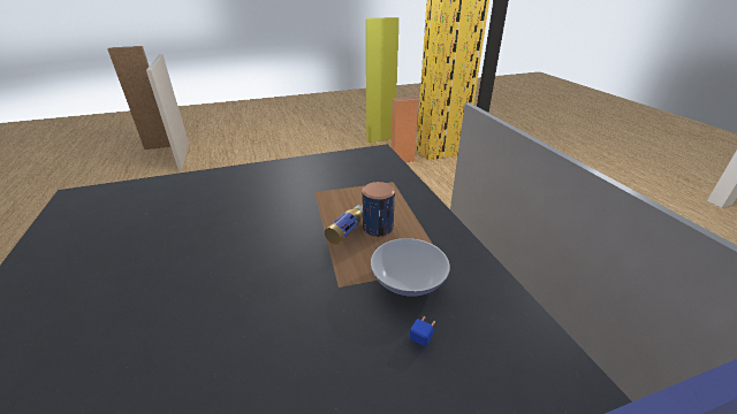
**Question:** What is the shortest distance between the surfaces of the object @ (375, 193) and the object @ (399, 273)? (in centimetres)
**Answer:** 6.9 cm

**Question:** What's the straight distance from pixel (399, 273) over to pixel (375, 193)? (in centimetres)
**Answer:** 18.1 cm

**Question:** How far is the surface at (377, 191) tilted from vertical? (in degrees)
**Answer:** 88 degrees

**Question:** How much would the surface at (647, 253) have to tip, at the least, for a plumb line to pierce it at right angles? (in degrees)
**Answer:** 90 degrees

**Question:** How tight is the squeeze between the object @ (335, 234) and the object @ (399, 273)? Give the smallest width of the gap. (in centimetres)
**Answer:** 10.2 cm

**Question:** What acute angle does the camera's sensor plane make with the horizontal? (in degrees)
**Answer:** 57 degrees

